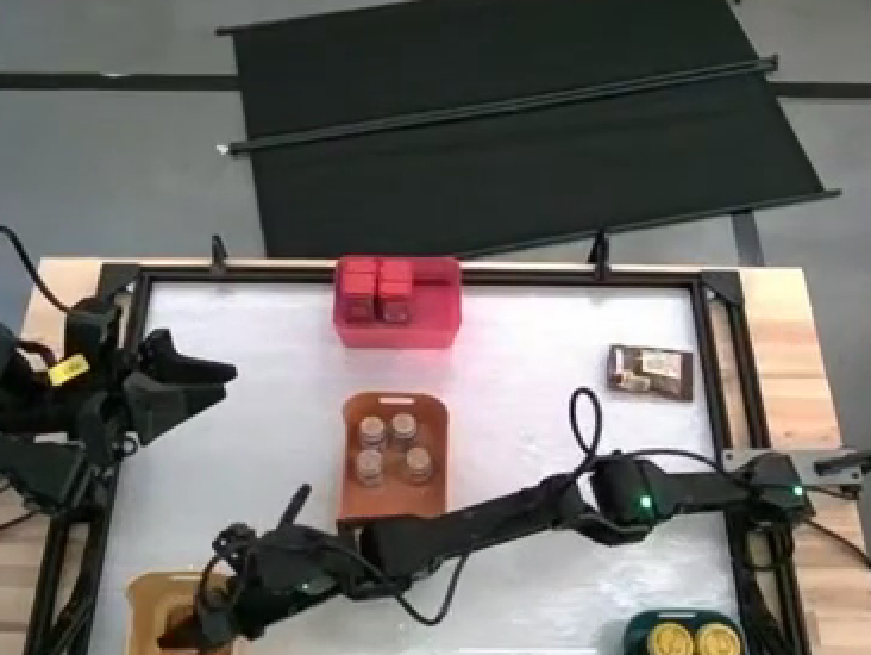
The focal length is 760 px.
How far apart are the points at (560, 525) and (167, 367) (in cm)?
39.8
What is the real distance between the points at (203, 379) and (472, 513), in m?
0.291
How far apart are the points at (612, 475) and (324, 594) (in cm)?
31.9
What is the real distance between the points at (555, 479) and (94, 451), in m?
0.422
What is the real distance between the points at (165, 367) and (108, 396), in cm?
10.2
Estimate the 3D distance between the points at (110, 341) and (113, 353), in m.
0.016
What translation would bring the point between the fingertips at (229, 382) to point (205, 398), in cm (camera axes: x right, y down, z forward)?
-1.5, 1.4, -2.2
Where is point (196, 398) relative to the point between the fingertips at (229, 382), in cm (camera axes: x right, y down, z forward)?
-2.2, 1.4, -2.4
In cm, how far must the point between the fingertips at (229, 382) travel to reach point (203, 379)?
3.7
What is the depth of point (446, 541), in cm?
75.3
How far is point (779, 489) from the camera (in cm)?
89.7
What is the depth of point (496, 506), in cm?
75.2
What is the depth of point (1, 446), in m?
0.885
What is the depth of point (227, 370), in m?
0.669
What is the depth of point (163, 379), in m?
0.687
